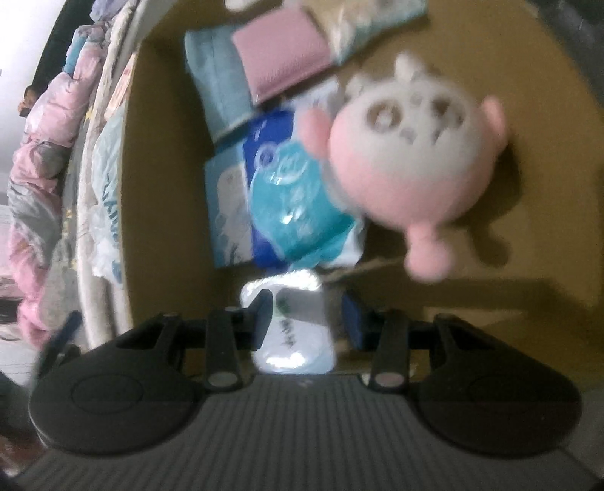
Camera distance of the spot at column 136, row 156, in cm? Round it. Answer in a sentence.

The estimated depth of the spot at column 136, row 156 from the camera is 22 cm.

How far is it from the spot at column 316, row 50 over to the spot at column 136, row 156, in cm? Round it. Answer in a sentence.

A string stretched from the spot at column 316, row 50 to the spot at column 136, row 156 would measure 19 cm.

How far does the spot at column 258, row 197 sit from the spot at column 243, row 73, in cm? Round it. Answer in a sentence.

The spot at column 243, row 73 and the spot at column 258, row 197 are 15 cm apart.

what depth is the spot at column 316, row 50 at
[cm] Round it. Answer in a sentence.

The z-distance from the camera to the spot at column 316, row 50 is 21 cm.

Find out if the spot at column 129, row 273 is farther than 9.5 cm from the camera

yes

Which one is deeper in the image, the spot at column 498, row 310 or the spot at column 143, row 162? Answer in a sentence.

Out of the spot at column 143, row 162 and the spot at column 498, row 310, the one further from the camera is the spot at column 143, row 162.

Tell me how far it is between the spot at column 498, row 310 and the spot at column 129, row 273. [cm] Round it. Answer in a sentence.

Taking depth into account, the spot at column 498, row 310 and the spot at column 129, row 273 are 27 cm apart.

Distance of the spot at column 258, row 197 from the lens, in cm? Round it. Answer in a sentence.

The distance from the camera to the spot at column 258, row 197 is 21 cm.

